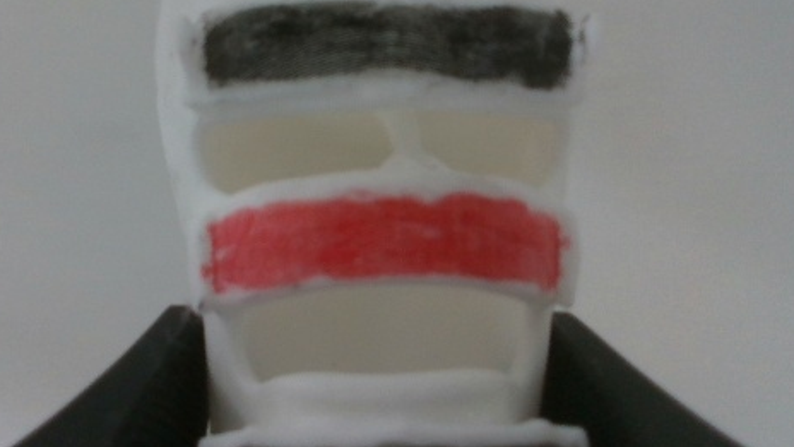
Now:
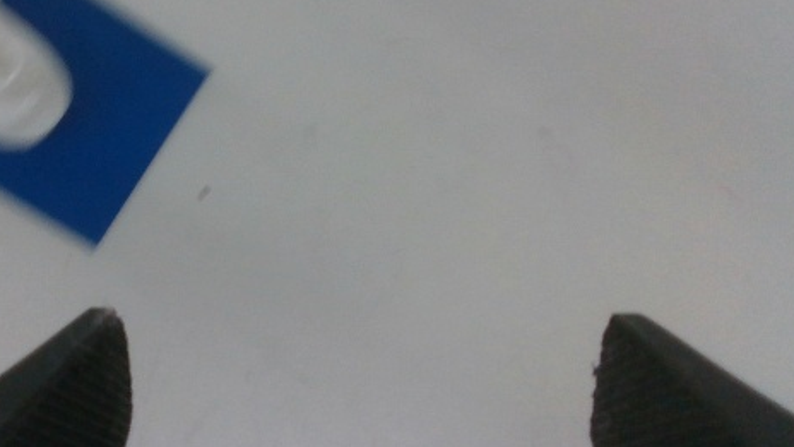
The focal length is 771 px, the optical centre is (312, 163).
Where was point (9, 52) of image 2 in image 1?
out of view
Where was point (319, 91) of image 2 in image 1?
[78, 36]
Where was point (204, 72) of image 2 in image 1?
out of view
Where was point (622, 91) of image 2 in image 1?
out of view
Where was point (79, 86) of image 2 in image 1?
out of view
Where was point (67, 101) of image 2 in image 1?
out of view
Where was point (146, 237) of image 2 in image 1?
out of view
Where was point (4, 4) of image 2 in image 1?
out of view
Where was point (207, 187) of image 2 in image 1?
out of view
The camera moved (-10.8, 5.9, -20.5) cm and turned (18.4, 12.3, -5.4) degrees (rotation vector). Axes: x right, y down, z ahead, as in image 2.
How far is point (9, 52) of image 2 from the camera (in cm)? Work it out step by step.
In image 1: out of view, so can't triangulate
Estimated depth: about 32.6 cm
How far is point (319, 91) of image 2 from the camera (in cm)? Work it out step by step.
In image 1: (78, 36)
Lens distortion: small
Without the rotation = (78, 36) rotated by (-18.4, -12.3, 5.4) degrees = (-115, 254)
Disparity in x = -115 - 319 = -434 px
Pixels from centre = -115 - 312 = -427 px
Depth = (focal length * move right - pixels from centre * move ahead) / disparity = (771 * (-10.8) - (-427) * (-20.5)) / (-434) = (-8326.8 - 8753.5) / (-434) = -17080.3 / (-434) = 39.4 cm
